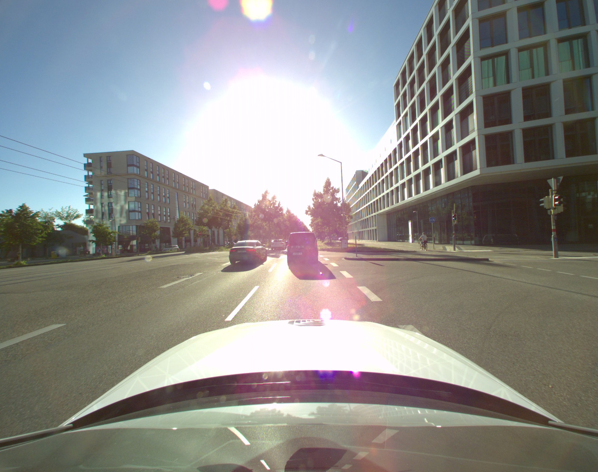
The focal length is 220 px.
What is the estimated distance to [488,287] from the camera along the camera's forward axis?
615 centimetres

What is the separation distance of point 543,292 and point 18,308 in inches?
510

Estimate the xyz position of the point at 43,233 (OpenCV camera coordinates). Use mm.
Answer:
(-29087, -182, 25055)

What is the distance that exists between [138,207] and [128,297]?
209 ft

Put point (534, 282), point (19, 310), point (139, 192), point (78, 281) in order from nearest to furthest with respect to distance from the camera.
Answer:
point (19, 310), point (534, 282), point (78, 281), point (139, 192)

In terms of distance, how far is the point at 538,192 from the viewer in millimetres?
38357

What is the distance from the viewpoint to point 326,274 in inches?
350

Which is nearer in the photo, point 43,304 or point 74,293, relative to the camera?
point 43,304

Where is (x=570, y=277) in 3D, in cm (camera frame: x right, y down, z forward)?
(854, 135, 716)

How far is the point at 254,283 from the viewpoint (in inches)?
289

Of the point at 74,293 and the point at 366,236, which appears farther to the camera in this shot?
the point at 366,236

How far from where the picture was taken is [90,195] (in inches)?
2263

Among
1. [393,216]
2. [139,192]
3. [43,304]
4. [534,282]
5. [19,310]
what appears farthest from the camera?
[139,192]

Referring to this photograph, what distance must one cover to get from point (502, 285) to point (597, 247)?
810 inches

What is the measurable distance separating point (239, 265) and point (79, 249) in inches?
2692

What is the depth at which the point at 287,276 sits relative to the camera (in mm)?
8580

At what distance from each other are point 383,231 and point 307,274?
48.7 m

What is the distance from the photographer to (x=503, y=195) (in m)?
39.5

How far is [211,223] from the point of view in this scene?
40.5 metres

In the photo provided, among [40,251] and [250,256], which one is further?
[40,251]

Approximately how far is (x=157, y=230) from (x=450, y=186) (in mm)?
47926

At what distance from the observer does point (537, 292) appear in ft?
18.4

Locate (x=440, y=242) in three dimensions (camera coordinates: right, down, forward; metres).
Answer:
(18.49, 1.05, 30.13)
